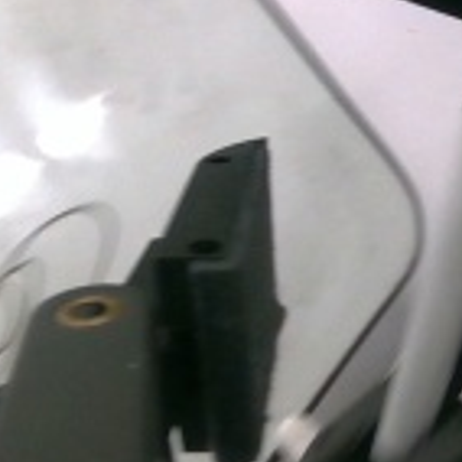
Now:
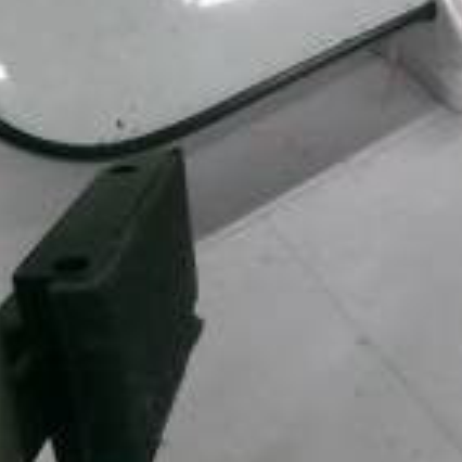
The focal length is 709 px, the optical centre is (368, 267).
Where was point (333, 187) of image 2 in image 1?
out of view
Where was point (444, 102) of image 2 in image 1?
out of view
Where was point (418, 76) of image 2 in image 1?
out of view
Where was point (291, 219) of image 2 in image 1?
out of view
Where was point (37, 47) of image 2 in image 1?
out of view
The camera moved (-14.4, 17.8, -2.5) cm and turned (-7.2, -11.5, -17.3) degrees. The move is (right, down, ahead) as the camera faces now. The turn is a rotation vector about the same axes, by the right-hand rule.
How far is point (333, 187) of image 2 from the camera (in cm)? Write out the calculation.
In image 1: out of view, so can't triangulate
Depth ≈ 18.7 cm
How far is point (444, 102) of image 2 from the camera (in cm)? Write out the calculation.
In image 1: out of view, so can't triangulate
Depth ≈ 20.7 cm
